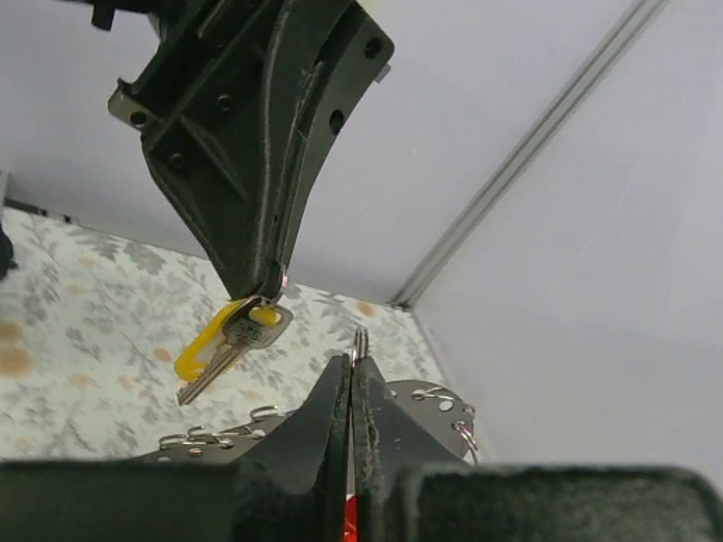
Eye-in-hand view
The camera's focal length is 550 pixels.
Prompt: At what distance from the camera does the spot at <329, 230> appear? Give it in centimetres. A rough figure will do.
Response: Around 98 cm.

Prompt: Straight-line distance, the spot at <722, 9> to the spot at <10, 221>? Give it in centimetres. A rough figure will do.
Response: About 99 cm, straight-line.

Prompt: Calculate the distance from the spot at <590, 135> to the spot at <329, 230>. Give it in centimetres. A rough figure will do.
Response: Straight line: 46 cm.

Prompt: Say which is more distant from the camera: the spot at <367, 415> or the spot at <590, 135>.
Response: The spot at <590, 135>, I'd say.

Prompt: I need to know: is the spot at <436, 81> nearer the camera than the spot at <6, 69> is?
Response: no

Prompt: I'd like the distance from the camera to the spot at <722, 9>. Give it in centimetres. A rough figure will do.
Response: That's 78 cm.

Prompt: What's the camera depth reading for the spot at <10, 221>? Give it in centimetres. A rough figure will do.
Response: Its depth is about 68 cm.

